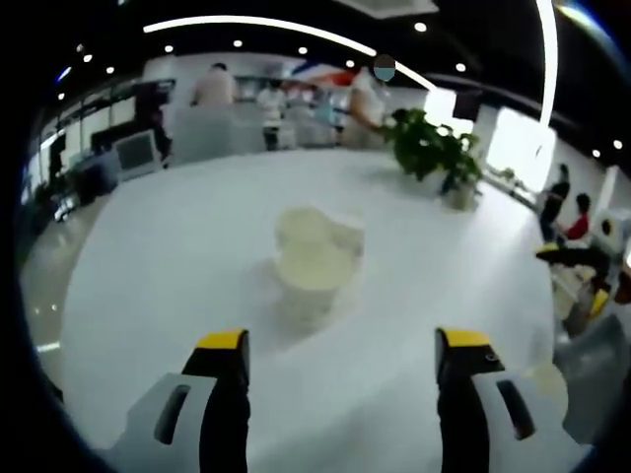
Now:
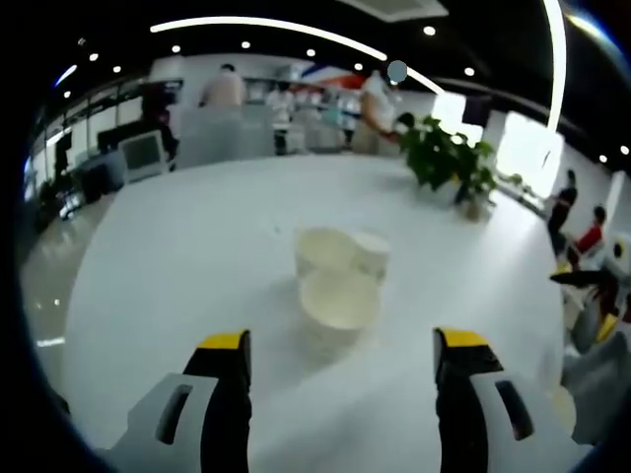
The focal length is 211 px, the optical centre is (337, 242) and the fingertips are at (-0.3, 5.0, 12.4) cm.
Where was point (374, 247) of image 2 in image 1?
[349, 224]
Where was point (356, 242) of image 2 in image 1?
[331, 221]
